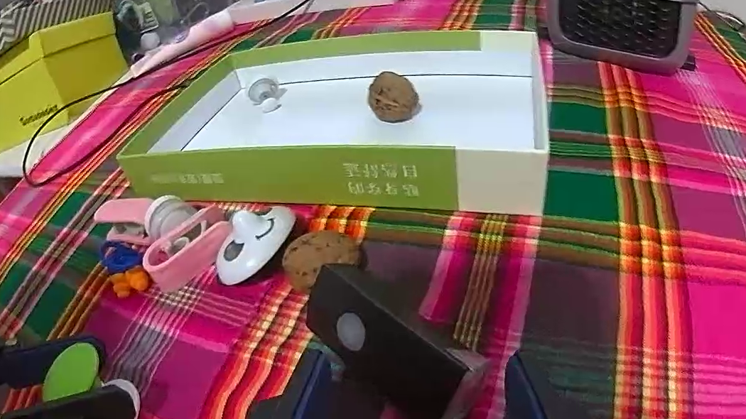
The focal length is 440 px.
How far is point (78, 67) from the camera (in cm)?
38.9
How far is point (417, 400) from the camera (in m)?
0.124
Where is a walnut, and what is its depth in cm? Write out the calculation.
Position in the image: (395, 102)
Edges: (372, 111), (412, 84)
Apparent size = sqrt((412 - 372)^2 + (111 - 84)^2) = 48 px
Physical size ≈ 2.8 cm
Depth = focal length * physical size / apparent size = 440 * 2.8 / 48 = 25.7 cm
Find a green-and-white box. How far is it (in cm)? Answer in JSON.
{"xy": [403, 160], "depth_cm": 17.9}
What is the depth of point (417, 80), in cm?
29.1
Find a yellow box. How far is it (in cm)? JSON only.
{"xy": [60, 64], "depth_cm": 35.5}
